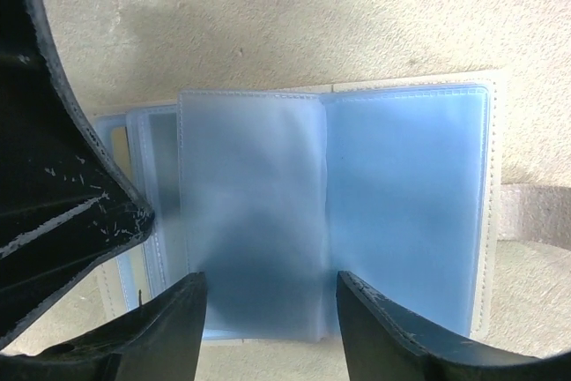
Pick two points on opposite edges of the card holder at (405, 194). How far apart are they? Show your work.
Actual span ≈ 9.8 cm
Opposite edges: (311, 90), (315, 340)
Span in pixels = sqrt((315 - 311)^2 + (340 - 90)^2) = 250 px
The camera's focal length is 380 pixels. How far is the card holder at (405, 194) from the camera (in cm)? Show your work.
Depth = focal length * actual span / span in pixels = 380 * 9.8 / 250 = 14.9 cm
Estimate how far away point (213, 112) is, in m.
0.132
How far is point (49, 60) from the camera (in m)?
0.072
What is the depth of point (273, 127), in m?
0.133
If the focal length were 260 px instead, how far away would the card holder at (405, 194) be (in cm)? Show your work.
Depth = focal length * actual span / span in pixels = 260 * 9.8 / 250 = 10.2 cm
